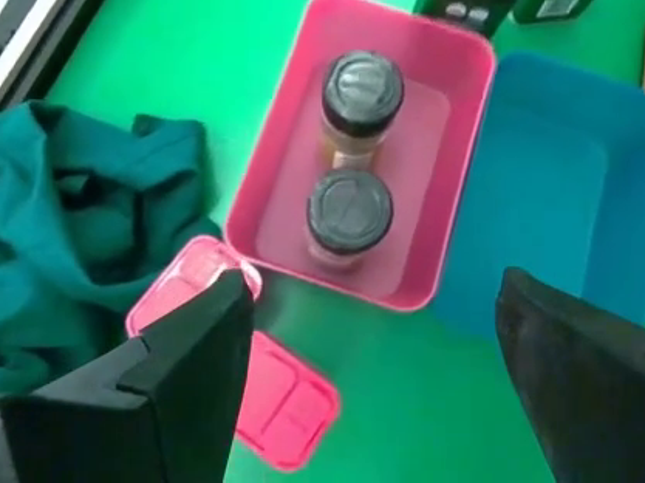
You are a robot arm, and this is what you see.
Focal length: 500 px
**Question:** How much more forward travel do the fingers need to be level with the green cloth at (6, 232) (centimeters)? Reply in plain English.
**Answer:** In the gripper's forward direction, the gap from the tips to the green cloth at (6, 232) measures 15.3 cm.

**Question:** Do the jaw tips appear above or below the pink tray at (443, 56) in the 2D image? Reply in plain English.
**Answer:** The jaw tips appear below the pink tray at (443, 56) in the 2D image.

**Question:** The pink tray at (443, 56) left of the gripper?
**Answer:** no

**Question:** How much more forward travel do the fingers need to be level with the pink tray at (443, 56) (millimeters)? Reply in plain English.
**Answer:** The pink tray at (443, 56) lies ahead of the gripper tips, along the gripper axis, by 269 mm.

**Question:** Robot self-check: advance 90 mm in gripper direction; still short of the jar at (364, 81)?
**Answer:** yes

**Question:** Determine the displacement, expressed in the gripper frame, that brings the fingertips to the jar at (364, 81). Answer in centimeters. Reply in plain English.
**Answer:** In the end effector's own frame, reaching the jar at (364, 81) takes a move of 1.0 cm right, 2.8 cm up and 18.0 cm forward.

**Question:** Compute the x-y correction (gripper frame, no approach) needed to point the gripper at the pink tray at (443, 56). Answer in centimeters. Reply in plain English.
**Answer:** Aligning the claw with the pink tray at (443, 56) in the gripper's frame takes 7.1 cm right and 3.6 cm up.

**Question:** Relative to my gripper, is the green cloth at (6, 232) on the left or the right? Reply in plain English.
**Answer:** Relative to the gripper, the green cloth at (6, 232) is on the left.

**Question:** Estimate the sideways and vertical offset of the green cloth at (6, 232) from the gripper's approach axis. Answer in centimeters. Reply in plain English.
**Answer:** The alignment correction needed for the green cloth at (6, 232) in the gripper's frame is 18.4 cm left and 4.9 cm down.

